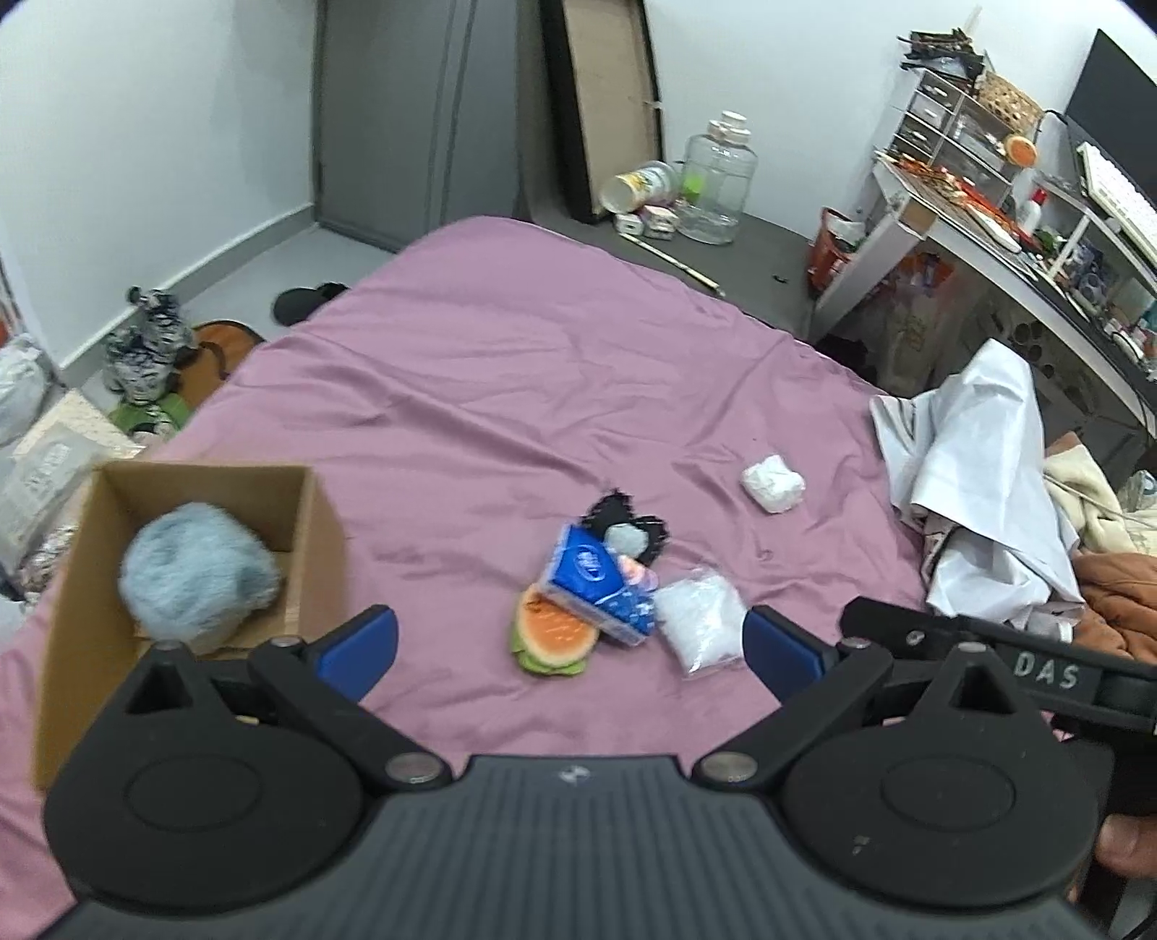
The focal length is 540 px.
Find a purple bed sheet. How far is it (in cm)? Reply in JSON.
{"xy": [471, 377], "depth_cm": 44.5}
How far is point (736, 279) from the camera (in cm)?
73.0
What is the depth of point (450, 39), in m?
0.884
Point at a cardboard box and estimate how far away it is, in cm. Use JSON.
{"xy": [319, 550], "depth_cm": 25.3}
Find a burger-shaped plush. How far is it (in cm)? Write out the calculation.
Location: (554, 641)
Edges: (514, 616), (585, 667)
Size in the image = √((585 − 514)² + (667 − 616)²) = 87 px
Physical size ≈ 5.1 cm
Distance = focal length × physical size / size in the image = 540 × 5.1 / 87 = 31.7 cm
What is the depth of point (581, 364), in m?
0.483
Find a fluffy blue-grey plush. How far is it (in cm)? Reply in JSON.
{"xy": [196, 575], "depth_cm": 22.8}
